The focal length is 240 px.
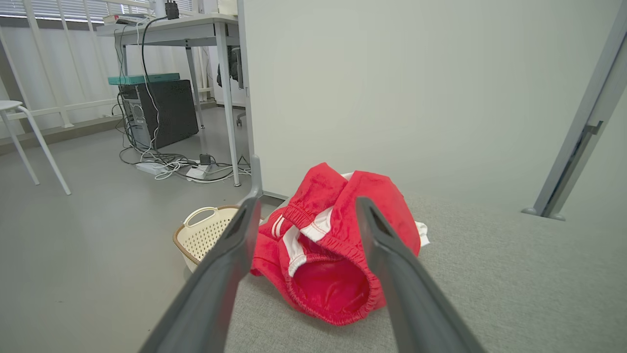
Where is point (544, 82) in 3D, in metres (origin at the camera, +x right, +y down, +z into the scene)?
(0.566, -0.257, 0.560)

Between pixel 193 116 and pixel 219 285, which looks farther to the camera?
pixel 193 116

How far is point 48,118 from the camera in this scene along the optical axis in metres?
1.940

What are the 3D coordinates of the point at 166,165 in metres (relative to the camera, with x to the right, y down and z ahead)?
(-0.945, -0.140, 1.540)

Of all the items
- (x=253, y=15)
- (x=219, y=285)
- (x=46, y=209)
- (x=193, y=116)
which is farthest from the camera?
(x=193, y=116)

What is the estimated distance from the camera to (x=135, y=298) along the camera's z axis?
712 mm

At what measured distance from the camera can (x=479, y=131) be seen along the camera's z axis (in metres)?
0.659

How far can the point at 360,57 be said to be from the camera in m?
0.704

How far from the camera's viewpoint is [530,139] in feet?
2.027

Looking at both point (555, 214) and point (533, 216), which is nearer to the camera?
point (533, 216)

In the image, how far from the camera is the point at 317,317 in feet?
0.769

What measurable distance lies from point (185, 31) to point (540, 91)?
53.01 inches

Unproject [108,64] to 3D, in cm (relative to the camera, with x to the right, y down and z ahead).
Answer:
(-198.0, -119.0, 222.7)

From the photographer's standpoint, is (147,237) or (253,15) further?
(147,237)

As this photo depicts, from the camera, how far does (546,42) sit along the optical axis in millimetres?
529

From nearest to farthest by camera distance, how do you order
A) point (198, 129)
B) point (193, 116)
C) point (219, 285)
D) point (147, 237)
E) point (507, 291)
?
point (219, 285)
point (507, 291)
point (147, 237)
point (193, 116)
point (198, 129)

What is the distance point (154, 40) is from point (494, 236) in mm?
1621

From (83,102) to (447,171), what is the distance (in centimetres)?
301.7

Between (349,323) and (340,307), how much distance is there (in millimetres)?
15

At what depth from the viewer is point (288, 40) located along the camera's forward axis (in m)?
0.763

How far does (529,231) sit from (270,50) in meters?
0.833

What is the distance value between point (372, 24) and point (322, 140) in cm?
37.4

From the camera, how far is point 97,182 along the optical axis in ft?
4.655
